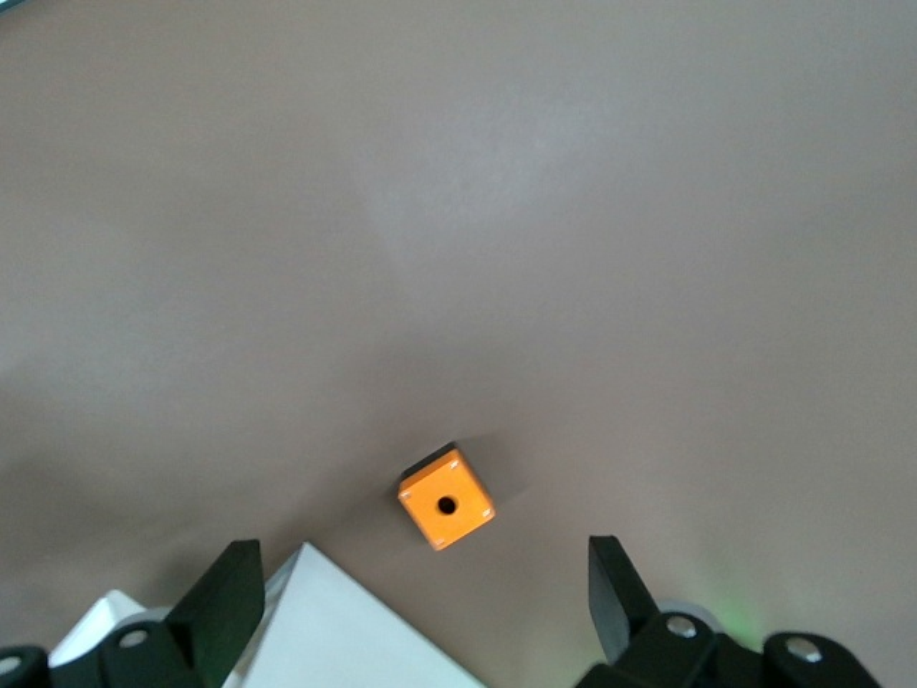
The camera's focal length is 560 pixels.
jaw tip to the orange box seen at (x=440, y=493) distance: 42.5 centimeters
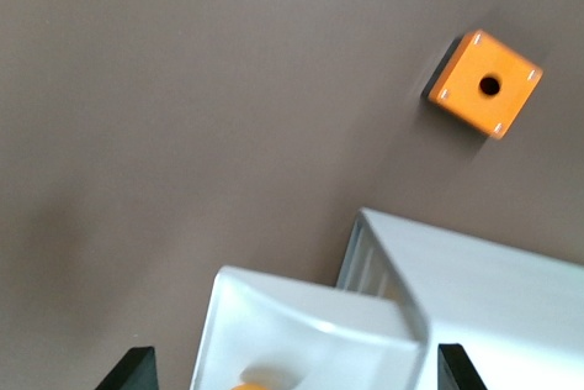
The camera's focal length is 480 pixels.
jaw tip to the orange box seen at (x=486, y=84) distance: 36.1 centimeters
